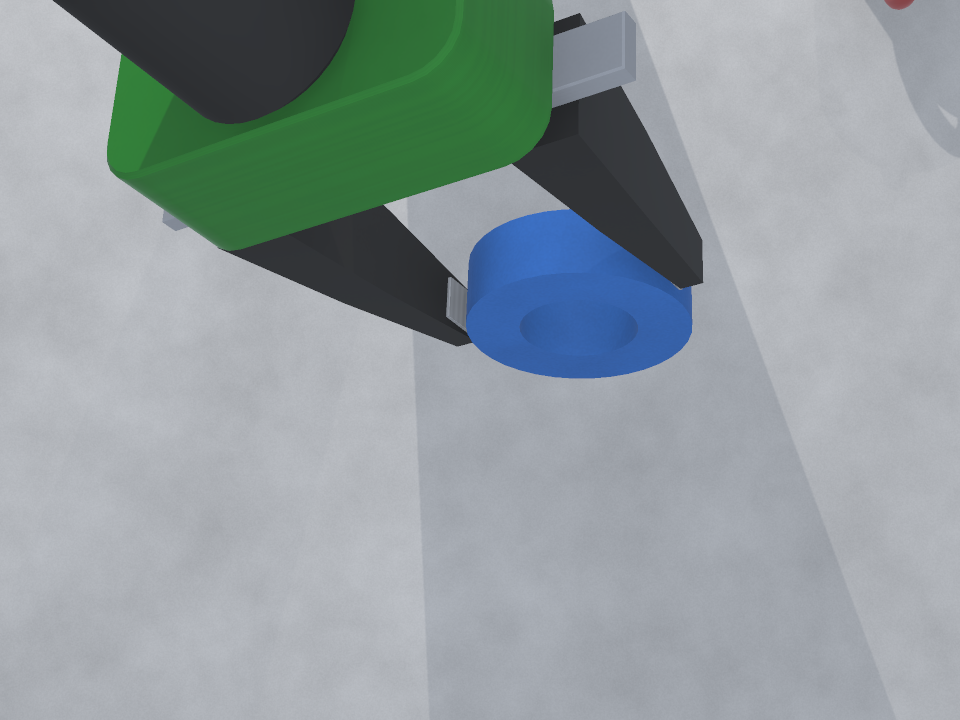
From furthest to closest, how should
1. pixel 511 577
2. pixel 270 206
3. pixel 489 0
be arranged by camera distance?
1. pixel 511 577
2. pixel 270 206
3. pixel 489 0

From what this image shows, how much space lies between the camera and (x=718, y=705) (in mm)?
802

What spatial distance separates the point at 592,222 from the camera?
423 millimetres

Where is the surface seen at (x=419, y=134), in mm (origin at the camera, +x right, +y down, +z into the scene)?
(-13, -47, 372)

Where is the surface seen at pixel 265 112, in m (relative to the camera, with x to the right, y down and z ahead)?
(-0.045, -0.051, 0.368)

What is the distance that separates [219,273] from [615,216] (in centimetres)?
43.5

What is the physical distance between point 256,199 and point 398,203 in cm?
43.5

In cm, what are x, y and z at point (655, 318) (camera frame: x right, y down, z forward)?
(4.7, -1.1, 47.2)

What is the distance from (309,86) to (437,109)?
2.8 centimetres

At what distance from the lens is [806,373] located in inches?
32.29

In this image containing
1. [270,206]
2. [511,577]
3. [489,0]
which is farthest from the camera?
[511,577]

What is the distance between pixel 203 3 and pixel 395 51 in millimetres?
41

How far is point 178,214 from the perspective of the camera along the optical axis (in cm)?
40.5

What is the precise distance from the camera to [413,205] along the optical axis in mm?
831

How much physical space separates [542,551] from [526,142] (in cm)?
45.4

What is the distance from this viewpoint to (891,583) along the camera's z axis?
80.8 cm

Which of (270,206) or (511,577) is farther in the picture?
(511,577)

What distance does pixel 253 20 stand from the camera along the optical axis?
350mm

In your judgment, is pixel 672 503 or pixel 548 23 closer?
pixel 548 23

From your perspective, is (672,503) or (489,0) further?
(672,503)

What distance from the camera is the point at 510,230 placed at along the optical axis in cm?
46.5

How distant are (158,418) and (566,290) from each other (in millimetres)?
400

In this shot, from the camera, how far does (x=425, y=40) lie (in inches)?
14.03
